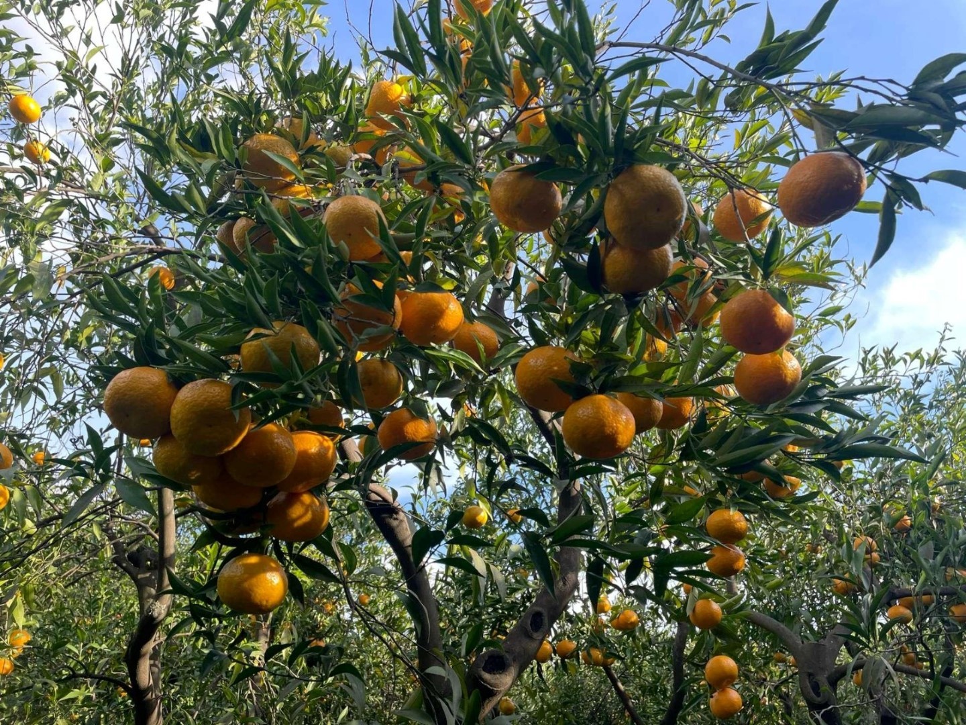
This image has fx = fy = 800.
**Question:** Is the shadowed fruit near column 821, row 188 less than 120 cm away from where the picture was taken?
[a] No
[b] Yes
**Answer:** [b] Yes

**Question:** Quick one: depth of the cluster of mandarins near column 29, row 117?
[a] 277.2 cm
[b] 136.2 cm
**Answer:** [b] 136.2 cm

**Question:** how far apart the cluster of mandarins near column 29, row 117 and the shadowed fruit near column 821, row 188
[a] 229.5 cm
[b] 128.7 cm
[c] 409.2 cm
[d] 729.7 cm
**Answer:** [b] 128.7 cm

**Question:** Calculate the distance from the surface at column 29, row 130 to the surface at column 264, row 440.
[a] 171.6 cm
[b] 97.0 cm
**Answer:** [b] 97.0 cm

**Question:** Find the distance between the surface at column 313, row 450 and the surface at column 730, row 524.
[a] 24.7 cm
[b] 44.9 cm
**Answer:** [b] 44.9 cm

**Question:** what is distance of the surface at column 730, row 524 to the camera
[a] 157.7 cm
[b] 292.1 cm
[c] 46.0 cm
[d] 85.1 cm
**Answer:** [d] 85.1 cm

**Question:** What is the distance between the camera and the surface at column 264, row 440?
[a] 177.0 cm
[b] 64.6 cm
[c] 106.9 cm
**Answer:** [b] 64.6 cm

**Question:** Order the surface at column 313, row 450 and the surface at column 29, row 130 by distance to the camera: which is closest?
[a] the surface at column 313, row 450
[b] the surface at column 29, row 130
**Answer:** [a] the surface at column 313, row 450

